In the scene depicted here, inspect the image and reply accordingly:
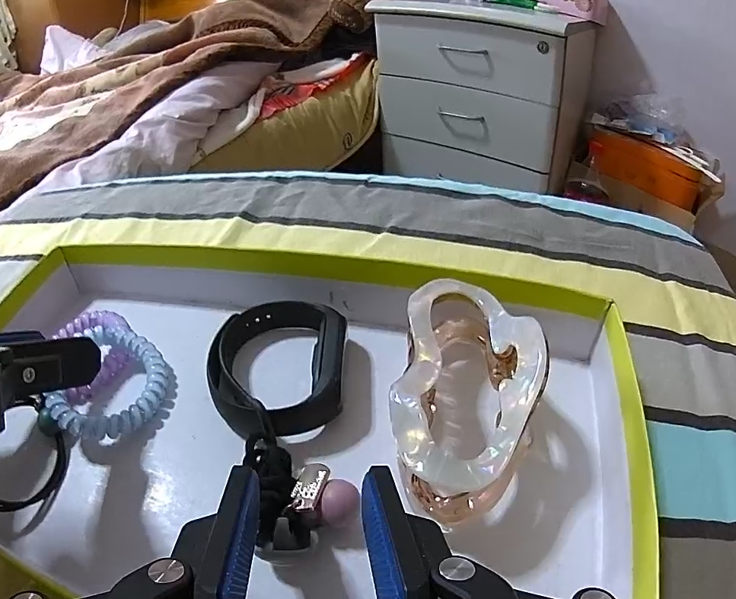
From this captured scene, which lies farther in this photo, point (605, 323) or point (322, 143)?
point (322, 143)

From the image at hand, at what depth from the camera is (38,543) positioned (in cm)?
12.1

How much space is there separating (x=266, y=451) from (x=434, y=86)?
90.6 cm

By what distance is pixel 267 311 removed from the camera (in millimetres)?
196

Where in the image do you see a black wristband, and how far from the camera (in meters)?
(280, 371), 0.187 meters

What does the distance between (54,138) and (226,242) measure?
2.397 ft

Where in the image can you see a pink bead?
(341, 501)

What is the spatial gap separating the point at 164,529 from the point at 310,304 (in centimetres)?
10.5

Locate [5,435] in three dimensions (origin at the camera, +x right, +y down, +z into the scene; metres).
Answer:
(-0.161, 0.056, 0.156)

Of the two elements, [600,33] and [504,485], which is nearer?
[504,485]

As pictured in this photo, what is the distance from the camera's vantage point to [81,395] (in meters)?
0.172

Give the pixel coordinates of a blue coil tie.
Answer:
(153,389)

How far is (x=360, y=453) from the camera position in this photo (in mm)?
157

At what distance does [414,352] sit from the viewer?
0.496 ft

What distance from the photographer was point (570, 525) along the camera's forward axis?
0.135m

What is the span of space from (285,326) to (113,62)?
1.286 metres

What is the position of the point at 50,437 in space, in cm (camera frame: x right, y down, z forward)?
(-13.2, 5.5, 15.7)

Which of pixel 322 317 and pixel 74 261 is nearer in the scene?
pixel 322 317

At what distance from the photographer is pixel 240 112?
0.793 m

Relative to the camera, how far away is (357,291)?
20.0cm
